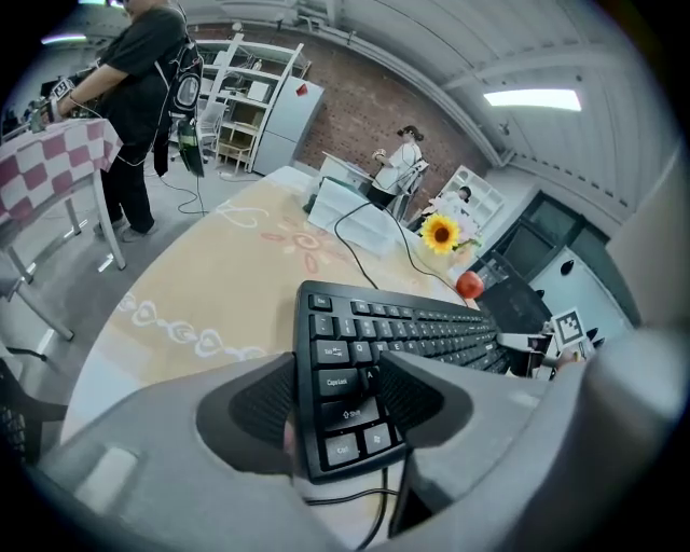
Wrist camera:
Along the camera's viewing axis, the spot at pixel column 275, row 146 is 1.88 m out.
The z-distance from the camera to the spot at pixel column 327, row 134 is 2.24 m.
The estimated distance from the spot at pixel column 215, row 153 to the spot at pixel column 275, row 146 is 1.03 m.
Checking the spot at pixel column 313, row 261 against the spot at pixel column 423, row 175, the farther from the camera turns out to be the spot at pixel column 423, row 175.
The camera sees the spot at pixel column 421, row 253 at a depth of 0.42 m.
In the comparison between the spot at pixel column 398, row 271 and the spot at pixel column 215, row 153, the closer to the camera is the spot at pixel column 398, row 271.
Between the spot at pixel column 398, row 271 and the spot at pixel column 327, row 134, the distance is 3.04 m.
